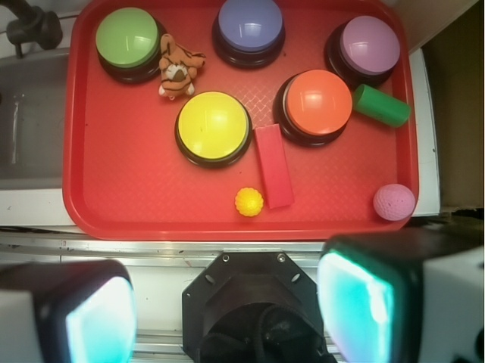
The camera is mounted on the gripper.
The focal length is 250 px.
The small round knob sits 266 mm from the camera.
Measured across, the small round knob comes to 30 mm.
